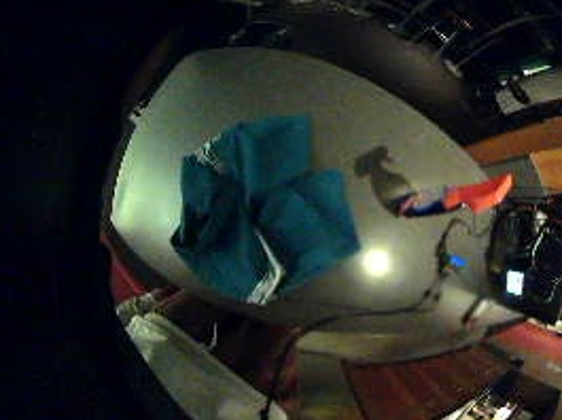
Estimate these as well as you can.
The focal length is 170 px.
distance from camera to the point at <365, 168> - 36.5 cm
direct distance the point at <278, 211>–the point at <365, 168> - 22.3 cm
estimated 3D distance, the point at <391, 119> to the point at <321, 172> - 27.6 cm
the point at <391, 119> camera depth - 37.5 cm
